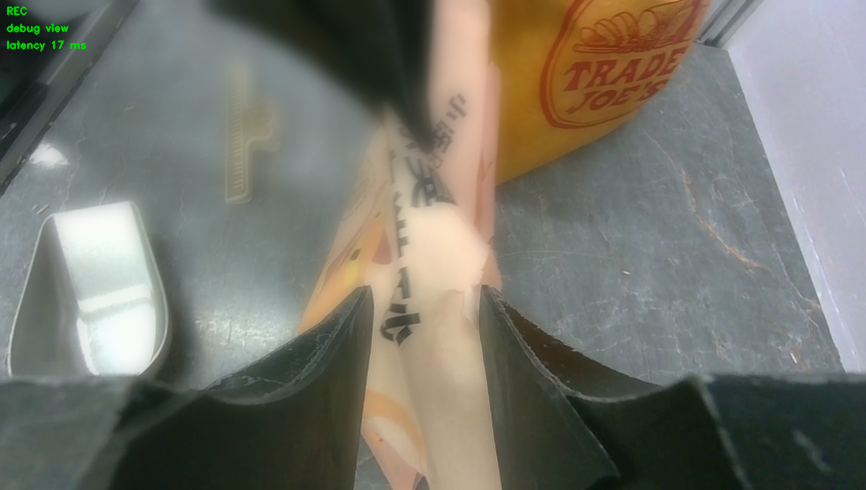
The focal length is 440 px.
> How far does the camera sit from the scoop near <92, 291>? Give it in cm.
29.6cm
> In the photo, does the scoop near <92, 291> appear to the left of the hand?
yep
